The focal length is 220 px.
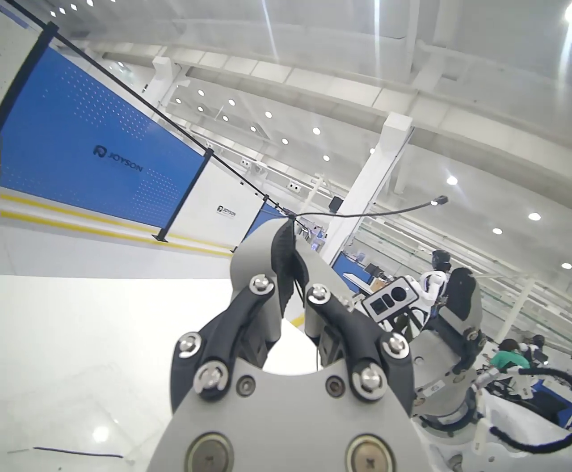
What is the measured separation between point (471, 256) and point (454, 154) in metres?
2.71

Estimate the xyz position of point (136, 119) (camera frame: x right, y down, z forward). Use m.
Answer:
(-1.256, -0.945, 1.661)

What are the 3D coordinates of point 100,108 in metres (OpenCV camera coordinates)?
(-1.391, -0.930, 1.456)

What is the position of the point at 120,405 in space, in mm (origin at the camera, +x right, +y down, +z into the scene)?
(-186, 185, 216)

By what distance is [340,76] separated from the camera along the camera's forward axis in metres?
4.45

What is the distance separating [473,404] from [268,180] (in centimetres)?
642.4

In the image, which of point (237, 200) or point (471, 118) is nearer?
point (237, 200)

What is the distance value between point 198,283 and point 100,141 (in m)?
1.76

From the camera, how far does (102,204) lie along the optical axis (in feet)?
5.74

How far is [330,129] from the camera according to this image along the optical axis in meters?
5.25

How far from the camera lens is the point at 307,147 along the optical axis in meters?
6.15

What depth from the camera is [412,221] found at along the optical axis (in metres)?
5.72

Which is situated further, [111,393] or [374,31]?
[374,31]

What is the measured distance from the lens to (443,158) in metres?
4.39

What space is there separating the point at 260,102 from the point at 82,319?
643.3 cm

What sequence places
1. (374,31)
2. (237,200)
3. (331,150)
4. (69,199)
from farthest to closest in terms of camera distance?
(331,150)
(374,31)
(237,200)
(69,199)

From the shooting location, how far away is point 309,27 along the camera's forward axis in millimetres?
3741

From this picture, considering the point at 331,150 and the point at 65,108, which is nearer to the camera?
the point at 65,108

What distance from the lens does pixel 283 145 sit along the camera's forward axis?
625.9 cm

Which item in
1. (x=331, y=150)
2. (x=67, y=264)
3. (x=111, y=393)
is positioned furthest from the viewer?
(x=331, y=150)

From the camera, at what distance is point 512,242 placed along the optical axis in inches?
185.28

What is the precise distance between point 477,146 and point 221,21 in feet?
18.33

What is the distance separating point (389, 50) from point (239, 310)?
16.880ft
